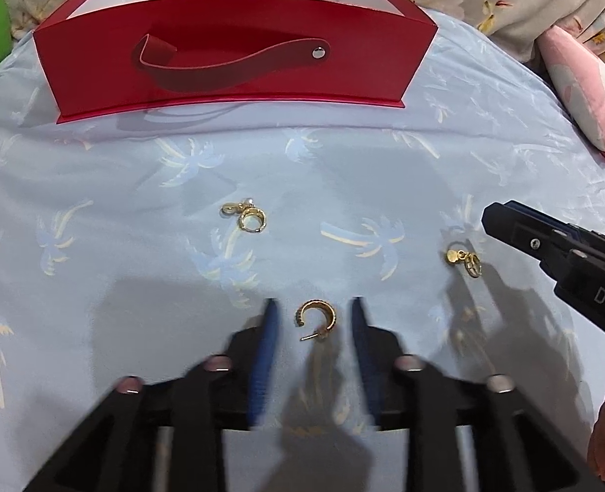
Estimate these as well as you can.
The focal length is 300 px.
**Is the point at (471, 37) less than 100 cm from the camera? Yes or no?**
Yes.

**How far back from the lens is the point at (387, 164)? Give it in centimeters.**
Approximately 20.7 cm.

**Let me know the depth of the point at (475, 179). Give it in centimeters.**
Approximately 22.1 cm.

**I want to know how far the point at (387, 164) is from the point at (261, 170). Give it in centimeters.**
Approximately 9.1 cm.

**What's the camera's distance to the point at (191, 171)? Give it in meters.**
Approximately 0.173 m.

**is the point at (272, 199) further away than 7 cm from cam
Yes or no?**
Yes.

